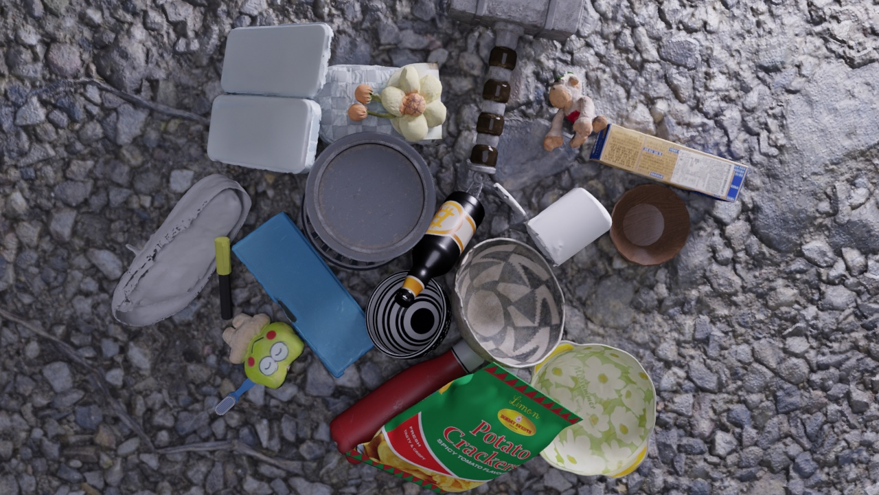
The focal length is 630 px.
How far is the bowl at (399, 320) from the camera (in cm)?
87.3
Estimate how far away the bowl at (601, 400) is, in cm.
90.6
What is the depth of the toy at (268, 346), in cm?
87.7
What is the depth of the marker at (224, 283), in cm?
86.2
